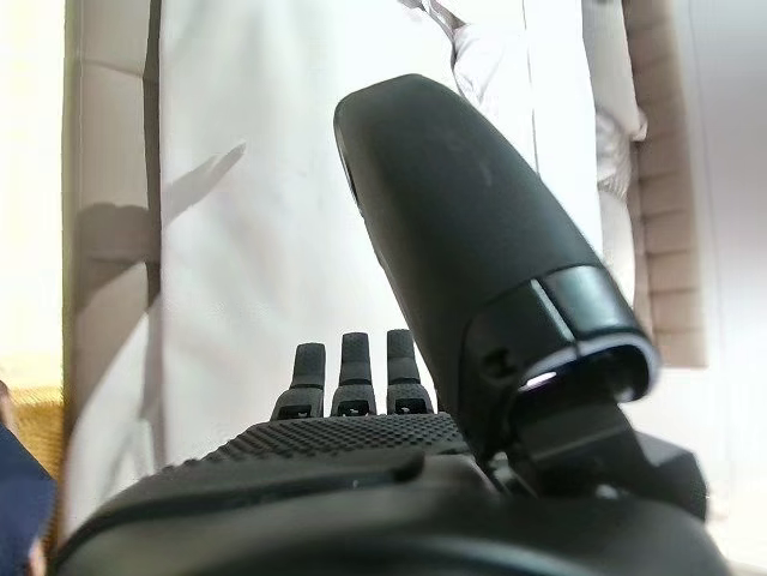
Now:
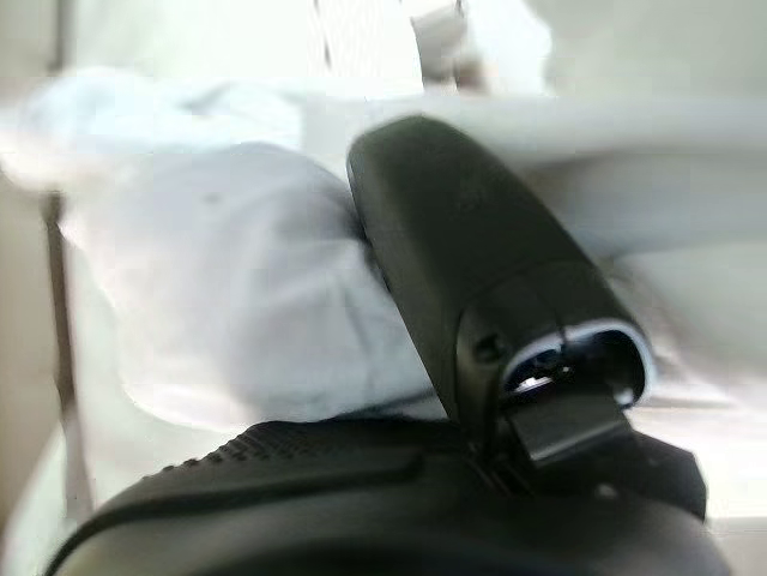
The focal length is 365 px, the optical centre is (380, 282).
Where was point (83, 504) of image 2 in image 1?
[152, 428]
